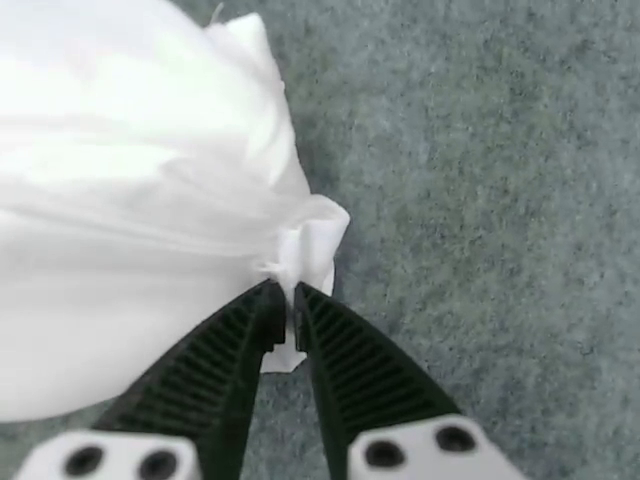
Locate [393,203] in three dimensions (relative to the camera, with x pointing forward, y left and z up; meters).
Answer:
(0.137, -0.024, 0.009)

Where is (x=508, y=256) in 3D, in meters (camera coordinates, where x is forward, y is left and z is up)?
(0.146, -0.062, -0.007)

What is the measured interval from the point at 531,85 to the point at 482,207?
4.3 centimetres

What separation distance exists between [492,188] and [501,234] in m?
0.015

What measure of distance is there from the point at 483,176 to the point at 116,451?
0.402 feet

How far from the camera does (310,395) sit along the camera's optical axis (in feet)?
0.445

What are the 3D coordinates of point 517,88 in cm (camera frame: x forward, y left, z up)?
(14.6, -6.5, 4.7)

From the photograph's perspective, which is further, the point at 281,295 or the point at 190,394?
the point at 281,295

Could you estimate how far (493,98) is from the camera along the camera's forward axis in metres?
0.144

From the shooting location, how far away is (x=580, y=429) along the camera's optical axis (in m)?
0.154

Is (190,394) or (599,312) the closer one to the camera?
(190,394)

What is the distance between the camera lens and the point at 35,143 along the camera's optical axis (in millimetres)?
110

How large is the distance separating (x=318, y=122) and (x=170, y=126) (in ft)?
0.135

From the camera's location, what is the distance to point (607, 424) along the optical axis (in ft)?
0.514

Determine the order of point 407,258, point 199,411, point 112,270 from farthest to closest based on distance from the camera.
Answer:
point 407,258
point 112,270
point 199,411

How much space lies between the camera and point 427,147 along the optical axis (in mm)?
139

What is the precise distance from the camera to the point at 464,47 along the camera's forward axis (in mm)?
141

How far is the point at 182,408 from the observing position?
0.085 metres

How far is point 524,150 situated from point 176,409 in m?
0.127

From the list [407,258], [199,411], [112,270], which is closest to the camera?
[199,411]

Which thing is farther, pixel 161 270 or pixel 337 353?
pixel 161 270

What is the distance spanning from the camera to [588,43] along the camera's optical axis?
0.151 meters
